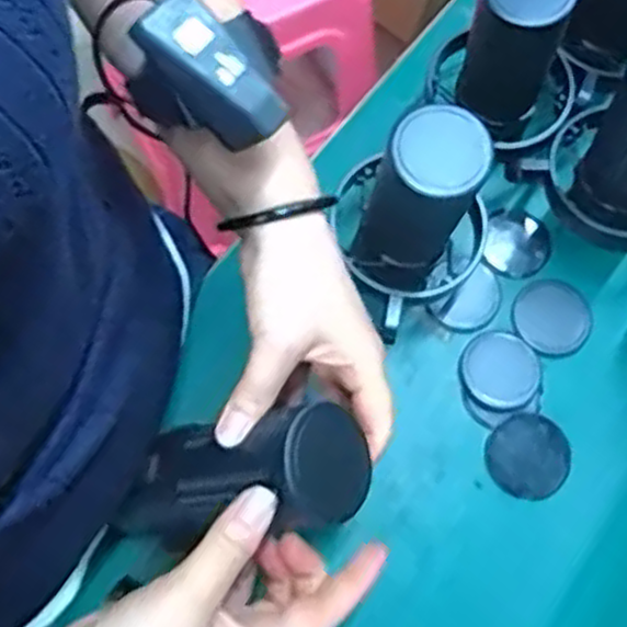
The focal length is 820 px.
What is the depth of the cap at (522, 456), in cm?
51.1
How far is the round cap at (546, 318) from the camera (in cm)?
56.0
